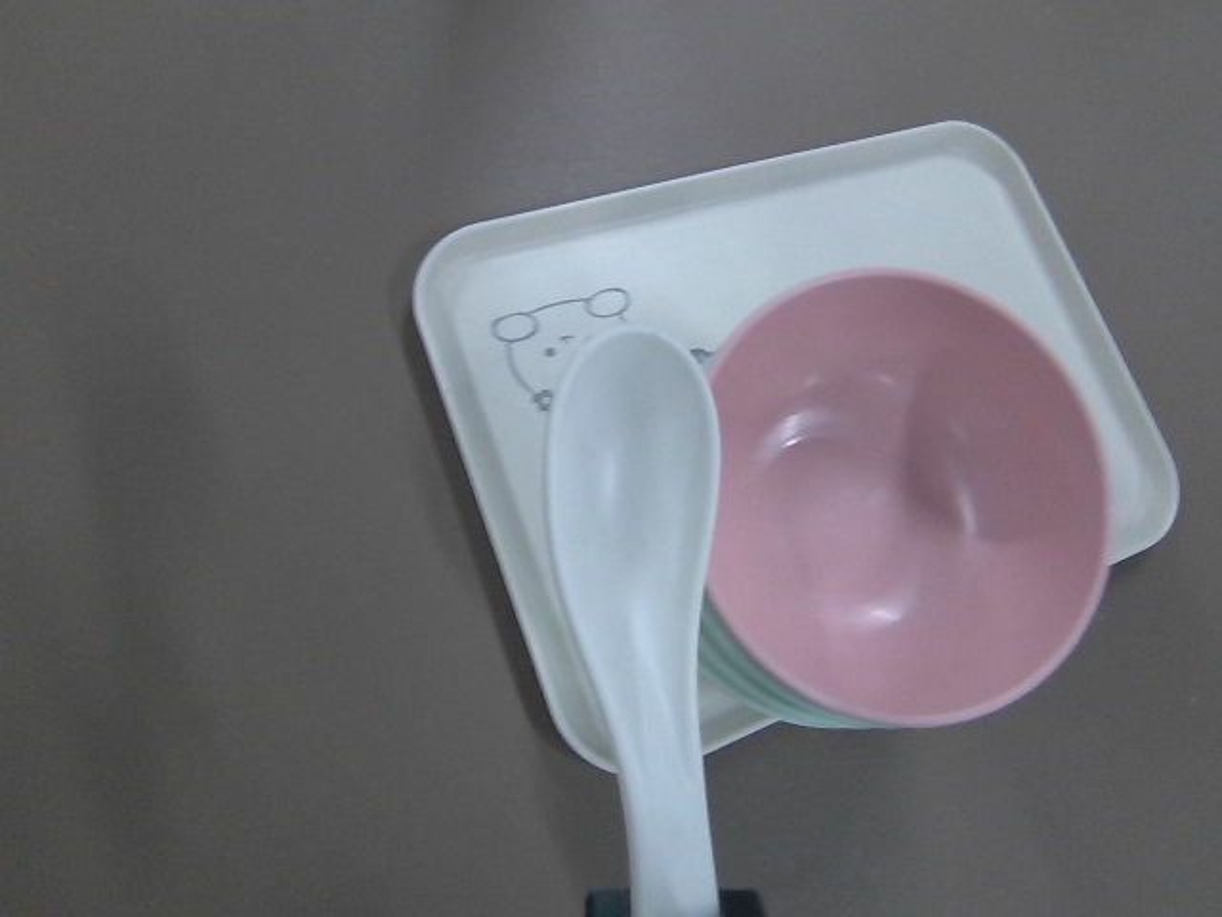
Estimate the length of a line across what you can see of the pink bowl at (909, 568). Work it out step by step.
Real size: about 13.7 cm
Edge pixels: (906, 725), (910, 272)
Apparent size = sqrt((910 - 906)^2 + (725 - 272)^2) = 453 px
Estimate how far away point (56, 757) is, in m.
0.279
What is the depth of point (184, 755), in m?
0.288
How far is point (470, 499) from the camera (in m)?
0.335
